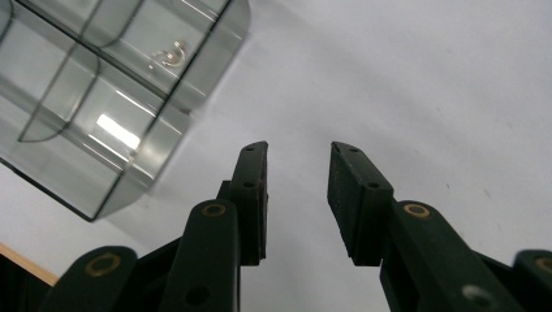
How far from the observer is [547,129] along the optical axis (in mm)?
155

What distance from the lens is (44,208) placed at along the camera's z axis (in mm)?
169

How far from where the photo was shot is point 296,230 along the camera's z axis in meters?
0.164

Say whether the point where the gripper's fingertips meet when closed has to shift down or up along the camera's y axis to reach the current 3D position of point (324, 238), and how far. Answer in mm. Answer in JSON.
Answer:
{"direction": "down", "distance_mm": 41}

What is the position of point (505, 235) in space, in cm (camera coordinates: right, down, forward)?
(13.1, 4.6, 16.0)

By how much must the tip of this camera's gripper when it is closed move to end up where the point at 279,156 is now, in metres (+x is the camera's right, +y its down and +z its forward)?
(-0.007, -0.006, 0.049)

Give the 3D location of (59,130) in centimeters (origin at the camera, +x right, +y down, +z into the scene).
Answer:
(-12.6, -1.5, 16.4)

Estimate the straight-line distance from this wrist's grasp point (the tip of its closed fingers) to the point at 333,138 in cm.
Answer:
5.6

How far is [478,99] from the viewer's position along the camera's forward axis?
0.155 metres

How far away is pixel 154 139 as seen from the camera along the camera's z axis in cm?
16.1

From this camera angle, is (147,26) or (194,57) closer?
(194,57)

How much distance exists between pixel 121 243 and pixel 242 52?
0.134 metres

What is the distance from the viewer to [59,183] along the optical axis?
16.6 cm

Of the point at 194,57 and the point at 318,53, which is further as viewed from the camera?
the point at 318,53

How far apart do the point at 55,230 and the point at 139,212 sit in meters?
0.054

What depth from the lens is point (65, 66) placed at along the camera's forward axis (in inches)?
6.33

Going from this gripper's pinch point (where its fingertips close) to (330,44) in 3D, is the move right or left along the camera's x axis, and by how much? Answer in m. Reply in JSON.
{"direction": "right", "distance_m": 0.021}

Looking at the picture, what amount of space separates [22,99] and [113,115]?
0.054 meters

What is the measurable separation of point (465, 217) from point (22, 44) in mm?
271

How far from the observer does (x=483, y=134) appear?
156 millimetres

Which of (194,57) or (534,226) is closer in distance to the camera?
(194,57)

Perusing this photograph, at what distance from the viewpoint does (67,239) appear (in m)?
0.170

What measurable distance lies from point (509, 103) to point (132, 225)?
0.226 metres

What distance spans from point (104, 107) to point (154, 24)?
0.181 feet

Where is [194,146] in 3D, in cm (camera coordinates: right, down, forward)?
(-4.6, -0.5, 16.3)
